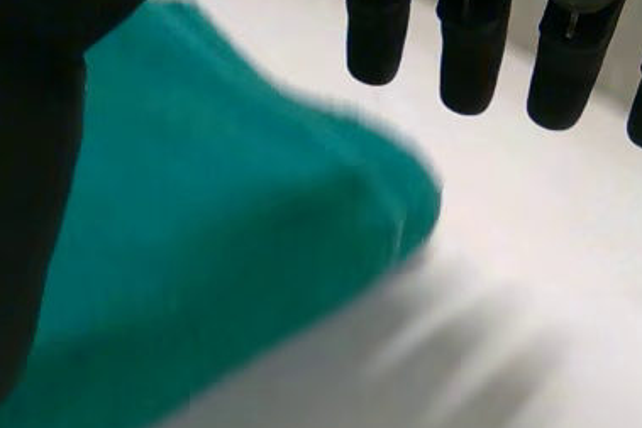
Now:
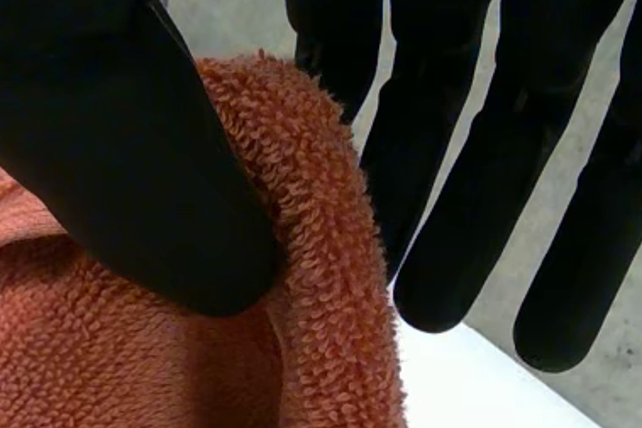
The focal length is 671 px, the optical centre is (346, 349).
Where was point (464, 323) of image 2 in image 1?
[606, 102]
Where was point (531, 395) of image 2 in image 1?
out of view
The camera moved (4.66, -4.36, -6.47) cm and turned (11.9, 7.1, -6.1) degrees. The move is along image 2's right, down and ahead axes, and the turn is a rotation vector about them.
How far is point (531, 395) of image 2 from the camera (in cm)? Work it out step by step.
Match in image 1: out of view, so can't triangulate
Estimated depth ≈ 65.2 cm
